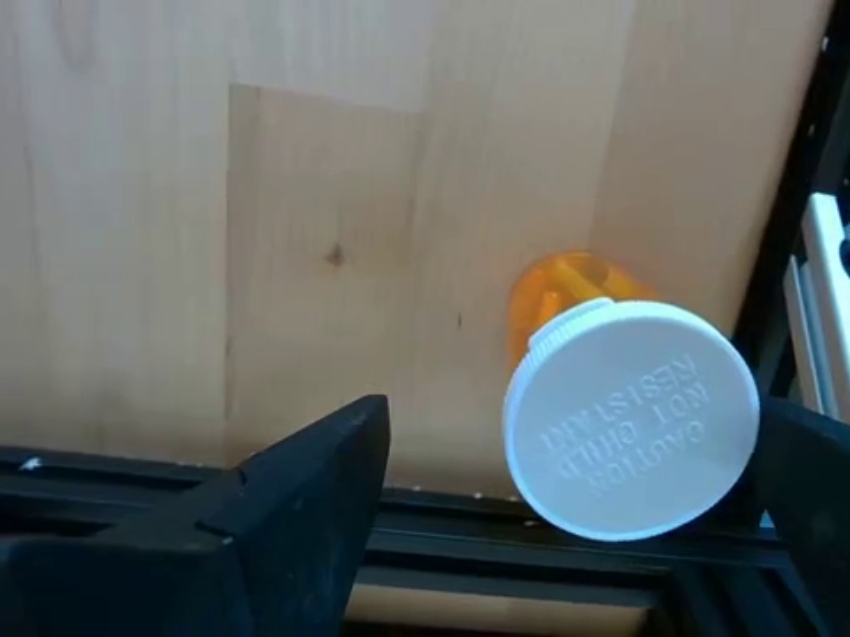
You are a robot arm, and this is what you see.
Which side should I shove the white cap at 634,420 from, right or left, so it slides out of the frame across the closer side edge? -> Left.
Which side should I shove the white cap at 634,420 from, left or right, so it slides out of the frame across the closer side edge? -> Left.
